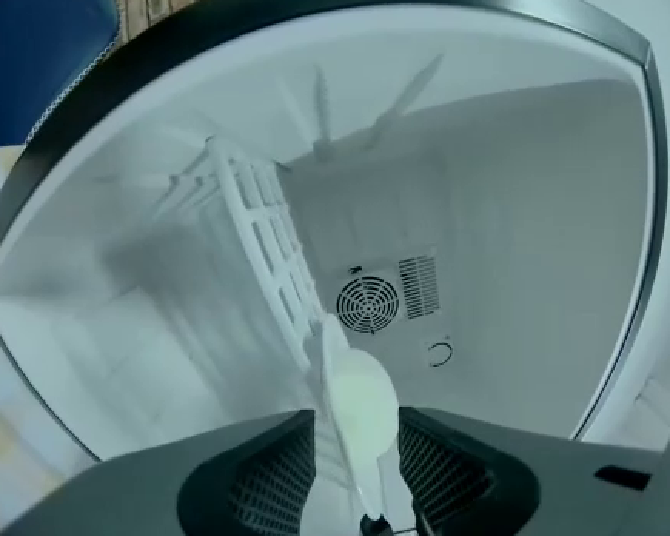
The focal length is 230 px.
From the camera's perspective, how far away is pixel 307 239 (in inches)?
10.39

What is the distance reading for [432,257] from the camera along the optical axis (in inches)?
10.70

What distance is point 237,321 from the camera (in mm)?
299

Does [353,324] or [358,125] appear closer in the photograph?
[358,125]

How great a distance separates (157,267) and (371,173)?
281 mm

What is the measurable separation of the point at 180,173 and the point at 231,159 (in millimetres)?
29

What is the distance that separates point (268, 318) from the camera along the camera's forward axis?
0.980 feet

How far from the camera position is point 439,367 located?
323 millimetres

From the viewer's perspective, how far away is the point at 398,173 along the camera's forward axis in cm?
24.3

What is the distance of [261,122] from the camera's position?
0.299 ft

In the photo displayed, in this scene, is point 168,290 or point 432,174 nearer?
point 432,174

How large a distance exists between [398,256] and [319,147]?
0.163 metres

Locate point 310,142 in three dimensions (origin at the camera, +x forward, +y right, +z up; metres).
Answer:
(0.137, -0.016, 0.077)

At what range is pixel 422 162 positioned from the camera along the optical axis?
0.783 feet

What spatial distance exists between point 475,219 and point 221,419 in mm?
431

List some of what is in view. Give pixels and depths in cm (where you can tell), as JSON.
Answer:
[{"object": "round fan vent", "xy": [365, 305], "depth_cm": 28.1}, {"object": "plate", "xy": [362, 407]}]

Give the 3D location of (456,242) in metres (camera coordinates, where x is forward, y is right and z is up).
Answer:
(0.263, 0.147, 0.034)

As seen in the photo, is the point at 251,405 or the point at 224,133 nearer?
the point at 224,133
